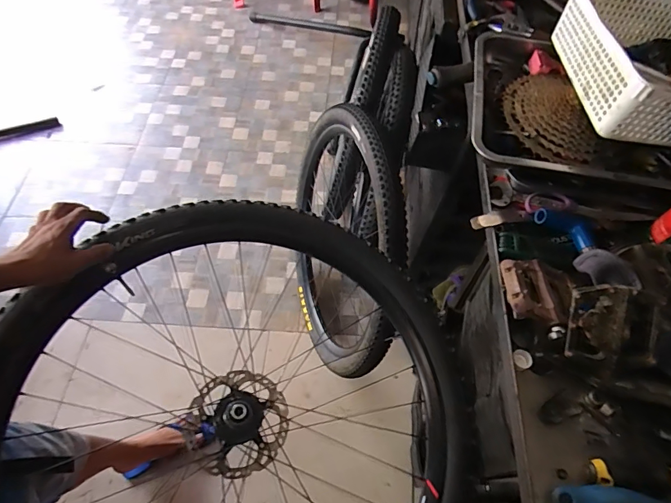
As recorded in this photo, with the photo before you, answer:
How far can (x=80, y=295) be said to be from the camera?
649mm

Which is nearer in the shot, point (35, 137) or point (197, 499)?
point (197, 499)

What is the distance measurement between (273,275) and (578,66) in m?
1.142

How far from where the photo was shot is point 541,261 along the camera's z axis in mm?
571

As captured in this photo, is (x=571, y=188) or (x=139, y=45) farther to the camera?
(x=139, y=45)

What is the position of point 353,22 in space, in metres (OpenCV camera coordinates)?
(0.097, -1.200, 2.228)

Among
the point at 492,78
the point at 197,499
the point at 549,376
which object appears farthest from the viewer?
the point at 197,499

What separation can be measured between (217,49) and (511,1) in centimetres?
164.5

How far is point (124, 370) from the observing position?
1.378m

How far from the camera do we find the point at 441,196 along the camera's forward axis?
108.1 cm

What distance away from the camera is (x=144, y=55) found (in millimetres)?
2126

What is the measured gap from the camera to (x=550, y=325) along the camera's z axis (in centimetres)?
49.8

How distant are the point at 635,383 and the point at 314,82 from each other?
189.4 cm

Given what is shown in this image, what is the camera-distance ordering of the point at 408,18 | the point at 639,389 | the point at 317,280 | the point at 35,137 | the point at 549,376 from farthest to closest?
the point at 408,18 → the point at 35,137 → the point at 317,280 → the point at 549,376 → the point at 639,389

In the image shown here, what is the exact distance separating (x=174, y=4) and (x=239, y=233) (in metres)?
2.089

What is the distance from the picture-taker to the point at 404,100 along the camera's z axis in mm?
995

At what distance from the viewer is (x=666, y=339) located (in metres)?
0.464

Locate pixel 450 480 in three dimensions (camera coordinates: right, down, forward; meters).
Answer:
(0.169, 0.338, 0.623)

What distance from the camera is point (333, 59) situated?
207.1cm

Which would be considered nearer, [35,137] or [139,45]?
[35,137]

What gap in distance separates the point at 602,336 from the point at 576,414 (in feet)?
0.331

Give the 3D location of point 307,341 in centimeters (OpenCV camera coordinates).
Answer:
(-9.1, 29.7, 140.1)

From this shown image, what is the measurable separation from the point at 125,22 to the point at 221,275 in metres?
1.719
